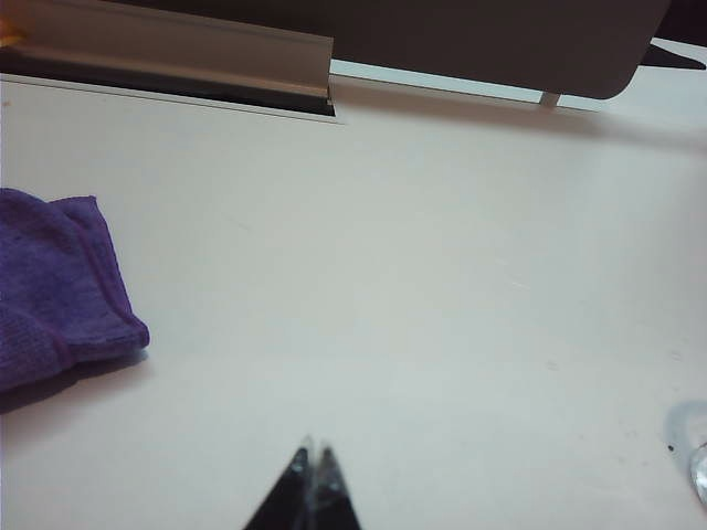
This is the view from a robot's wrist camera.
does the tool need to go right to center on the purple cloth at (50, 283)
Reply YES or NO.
NO
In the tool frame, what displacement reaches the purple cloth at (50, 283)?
left by 15.8 centimeters; down by 5.8 centimeters; forward by 16.3 centimeters
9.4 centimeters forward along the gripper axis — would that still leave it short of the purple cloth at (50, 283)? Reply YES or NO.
YES
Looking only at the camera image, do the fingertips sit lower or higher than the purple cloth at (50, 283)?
lower
